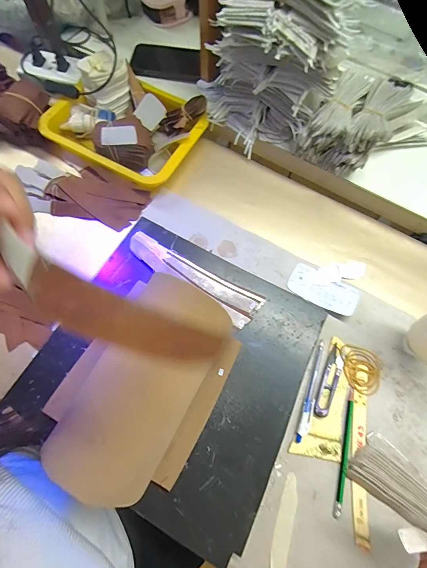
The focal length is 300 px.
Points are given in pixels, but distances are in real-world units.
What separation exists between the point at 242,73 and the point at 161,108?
0.17m

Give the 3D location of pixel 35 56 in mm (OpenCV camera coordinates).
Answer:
(-331, -425, 531)

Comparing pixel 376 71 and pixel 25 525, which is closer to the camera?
pixel 25 525

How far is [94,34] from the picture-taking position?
0.59m

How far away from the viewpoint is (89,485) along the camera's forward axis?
0.24 metres

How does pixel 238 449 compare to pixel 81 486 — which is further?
pixel 238 449

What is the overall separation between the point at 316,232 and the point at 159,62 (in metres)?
0.47

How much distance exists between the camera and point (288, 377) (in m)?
0.39

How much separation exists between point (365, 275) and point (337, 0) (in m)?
0.37

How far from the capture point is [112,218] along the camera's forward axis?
1.629 feet

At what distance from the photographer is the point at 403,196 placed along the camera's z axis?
501mm

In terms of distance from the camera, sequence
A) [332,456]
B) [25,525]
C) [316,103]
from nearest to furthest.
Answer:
[25,525] → [332,456] → [316,103]

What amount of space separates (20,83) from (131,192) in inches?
11.27

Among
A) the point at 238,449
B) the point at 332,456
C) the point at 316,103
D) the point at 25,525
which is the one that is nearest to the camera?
the point at 25,525

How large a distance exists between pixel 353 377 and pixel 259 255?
0.22 metres

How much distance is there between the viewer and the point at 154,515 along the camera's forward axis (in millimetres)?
339

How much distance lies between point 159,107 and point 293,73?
0.824 ft

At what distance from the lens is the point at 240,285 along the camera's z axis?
1.408 feet

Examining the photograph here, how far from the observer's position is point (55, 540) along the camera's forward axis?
8.78 inches

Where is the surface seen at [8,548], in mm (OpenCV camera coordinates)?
(-129, 164, 204)

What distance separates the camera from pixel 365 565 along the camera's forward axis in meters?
0.37

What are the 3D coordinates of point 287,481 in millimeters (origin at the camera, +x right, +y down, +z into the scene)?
(91, 241, 393)
